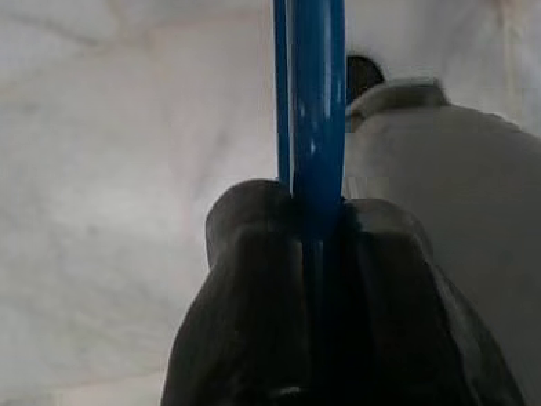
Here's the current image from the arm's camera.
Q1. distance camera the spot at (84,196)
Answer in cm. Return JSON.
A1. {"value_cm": 66.7}

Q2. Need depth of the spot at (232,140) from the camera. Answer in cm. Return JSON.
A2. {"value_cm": 63.0}

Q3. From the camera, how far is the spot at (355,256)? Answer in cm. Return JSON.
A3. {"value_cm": 7.4}

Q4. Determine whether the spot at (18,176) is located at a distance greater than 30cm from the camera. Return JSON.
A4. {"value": true}

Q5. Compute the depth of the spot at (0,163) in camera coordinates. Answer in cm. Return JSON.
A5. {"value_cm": 66.1}

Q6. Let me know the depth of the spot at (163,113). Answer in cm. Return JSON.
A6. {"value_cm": 62.6}

